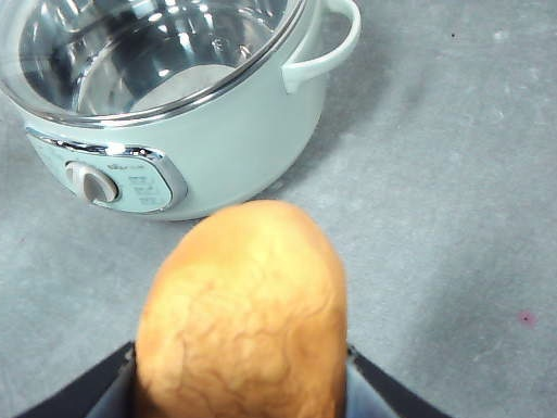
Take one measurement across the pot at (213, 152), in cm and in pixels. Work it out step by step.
Physical size: about 22.2 cm
Edge pixels: (19, 110), (321, 110)
Apparent size = 321 - 19 = 302 px
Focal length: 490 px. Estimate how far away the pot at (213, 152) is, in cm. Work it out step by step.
Distance = focal length * physical size / apparent size = 490 * 22.2 / 302 = 36.0 cm
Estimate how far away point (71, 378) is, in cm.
38.0
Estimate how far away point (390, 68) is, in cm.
45.6
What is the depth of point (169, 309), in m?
0.101
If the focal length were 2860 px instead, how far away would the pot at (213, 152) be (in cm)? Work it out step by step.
Distance = focal length * physical size / apparent size = 2860 * 22.2 / 302 = 210.2 cm
